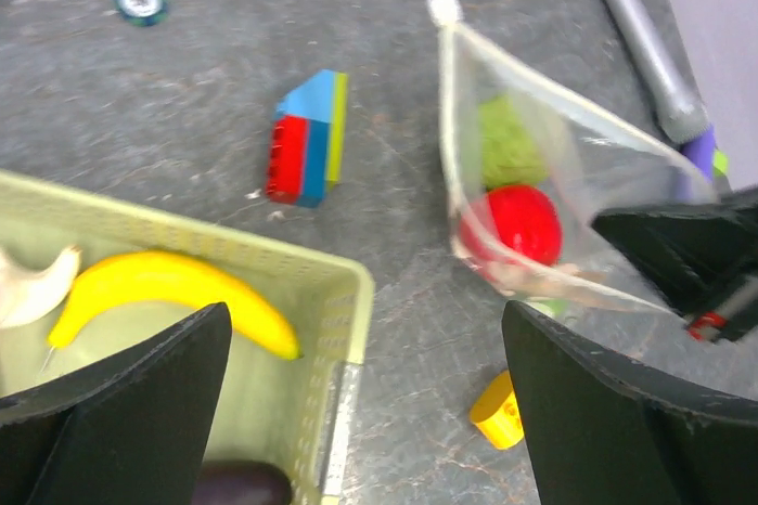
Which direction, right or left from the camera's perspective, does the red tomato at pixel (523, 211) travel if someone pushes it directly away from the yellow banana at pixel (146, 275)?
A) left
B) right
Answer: B
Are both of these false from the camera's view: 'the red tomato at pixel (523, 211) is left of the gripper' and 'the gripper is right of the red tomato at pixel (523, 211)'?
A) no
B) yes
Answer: B
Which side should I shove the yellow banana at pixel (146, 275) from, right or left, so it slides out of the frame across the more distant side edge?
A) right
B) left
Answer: B
